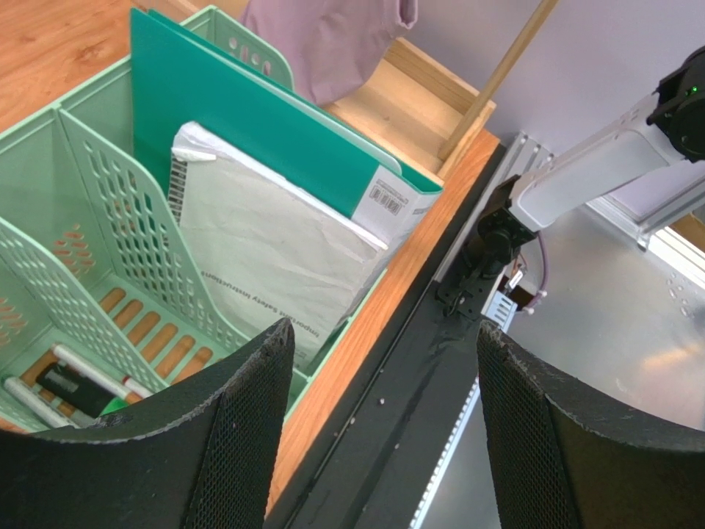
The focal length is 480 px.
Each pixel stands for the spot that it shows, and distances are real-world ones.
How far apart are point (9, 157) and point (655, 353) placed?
85.4 centimetres

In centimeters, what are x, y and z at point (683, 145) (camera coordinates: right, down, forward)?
(29.0, -10.5, 39.5)

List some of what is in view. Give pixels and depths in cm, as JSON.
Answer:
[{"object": "white packet", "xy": [263, 254], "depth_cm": 43.5}, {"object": "teal folder", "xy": [241, 111], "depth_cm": 35.3}]

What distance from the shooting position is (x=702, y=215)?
7.409 feet

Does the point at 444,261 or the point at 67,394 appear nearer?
the point at 67,394

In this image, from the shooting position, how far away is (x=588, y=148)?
0.475 metres

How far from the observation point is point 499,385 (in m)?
0.114

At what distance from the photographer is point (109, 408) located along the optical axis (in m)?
0.496

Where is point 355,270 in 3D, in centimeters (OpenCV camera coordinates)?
(0.4, 0.5, 40.0)

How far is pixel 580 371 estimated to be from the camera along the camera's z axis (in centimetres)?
68.3

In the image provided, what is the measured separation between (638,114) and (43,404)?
635 mm

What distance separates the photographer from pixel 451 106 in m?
0.840

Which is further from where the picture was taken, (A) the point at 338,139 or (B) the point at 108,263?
(B) the point at 108,263

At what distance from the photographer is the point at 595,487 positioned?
61 millimetres

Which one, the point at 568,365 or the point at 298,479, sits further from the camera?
the point at 568,365

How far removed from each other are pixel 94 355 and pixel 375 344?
0.318 metres

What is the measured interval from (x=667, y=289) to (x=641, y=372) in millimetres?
194

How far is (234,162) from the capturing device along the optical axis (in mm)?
372
